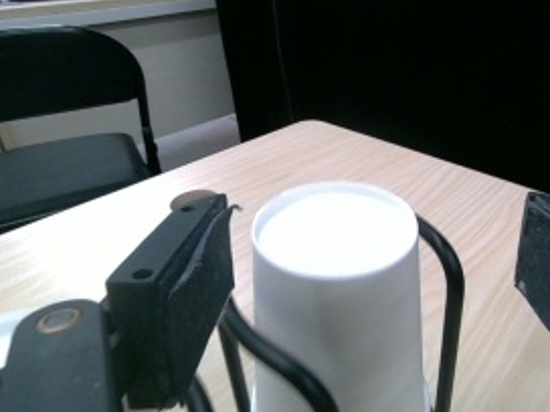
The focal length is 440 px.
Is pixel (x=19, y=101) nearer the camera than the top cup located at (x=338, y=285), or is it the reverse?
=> The top cup located at (x=338, y=285) is nearer.
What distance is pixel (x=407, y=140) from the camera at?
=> I'd say 130.3 centimetres.
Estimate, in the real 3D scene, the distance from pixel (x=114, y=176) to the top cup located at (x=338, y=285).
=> About 101.7 centimetres.
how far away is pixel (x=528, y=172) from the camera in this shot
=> It's about 103.8 centimetres away.
